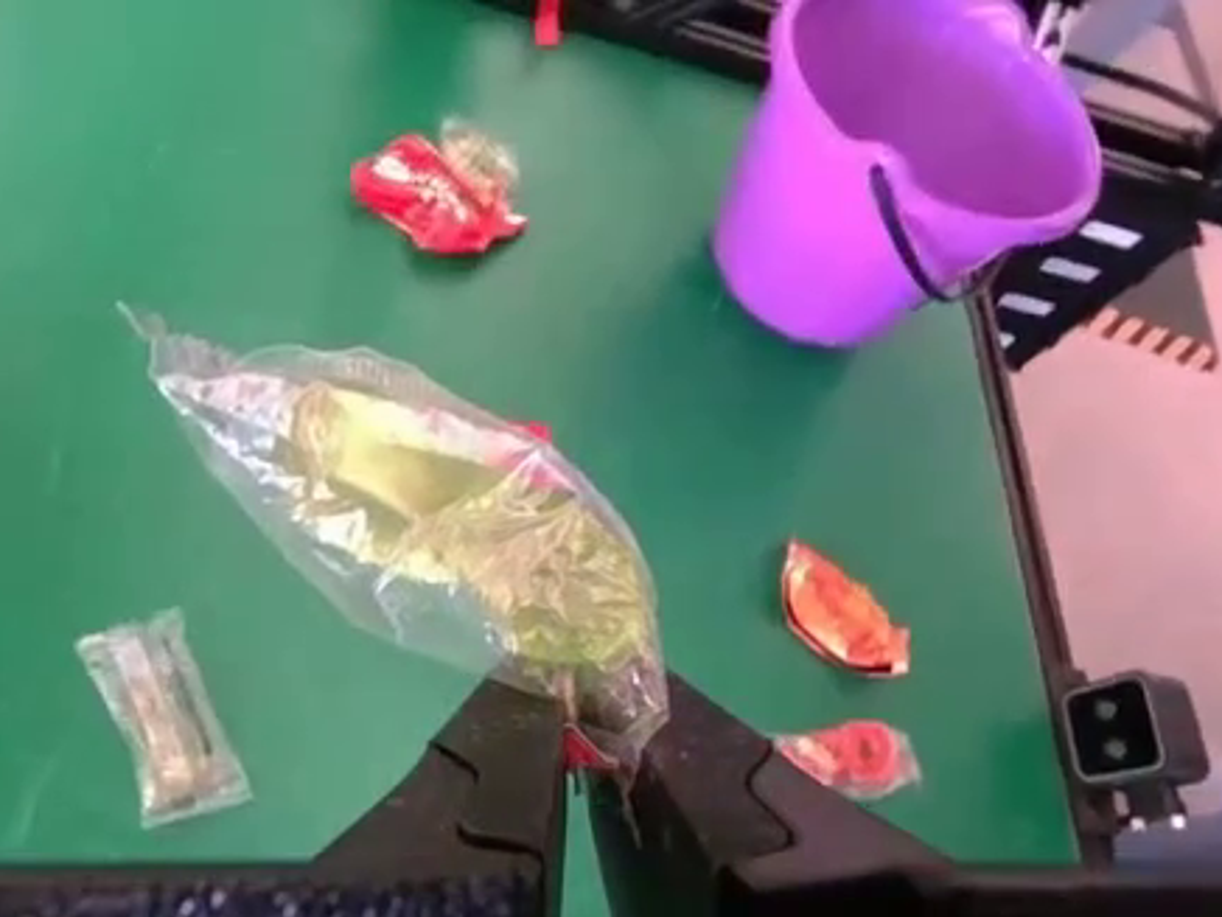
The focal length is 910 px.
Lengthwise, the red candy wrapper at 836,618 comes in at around 7.1 centimeters.
